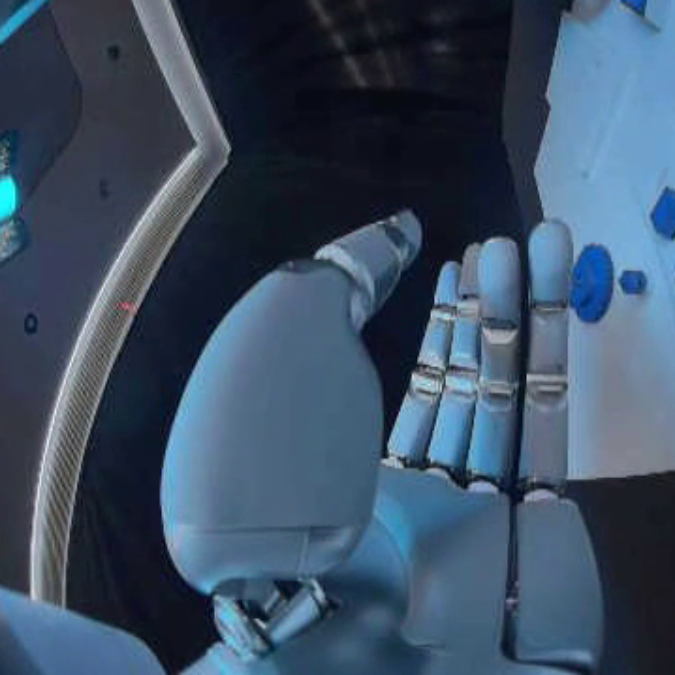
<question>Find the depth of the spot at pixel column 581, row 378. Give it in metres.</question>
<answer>The spot at pixel column 581, row 378 has a depth from the camera of 0.18 metres.</answer>
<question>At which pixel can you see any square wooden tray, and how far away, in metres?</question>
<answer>I can't see the square wooden tray here.</answer>
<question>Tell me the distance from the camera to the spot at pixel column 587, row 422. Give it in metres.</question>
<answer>The photo places the spot at pixel column 587, row 422 at a depth of 0.16 metres.</answer>
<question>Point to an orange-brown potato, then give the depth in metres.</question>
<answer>I don't see any orange-brown potato in this image.</answer>
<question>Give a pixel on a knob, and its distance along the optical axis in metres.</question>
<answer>column 591, row 282, 0.15 metres</answer>
